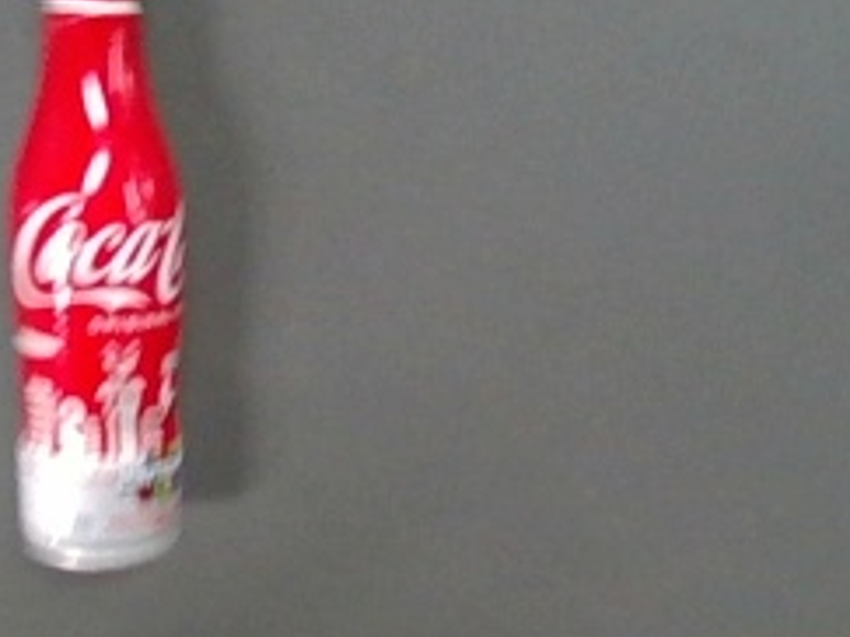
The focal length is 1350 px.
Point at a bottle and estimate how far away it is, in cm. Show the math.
Location: (96, 222)
Endpoints: (12, 250), (183, 250)
Size in the image = 183 - 12 = 171 px
Actual size ≈ 5.0 cm
Distance = focal length * actual size / size in the image = 1350 * 5.0 / 171 = 39.5 cm
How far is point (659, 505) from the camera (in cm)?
47.3
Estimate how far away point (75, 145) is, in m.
0.379
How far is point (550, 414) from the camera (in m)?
0.460
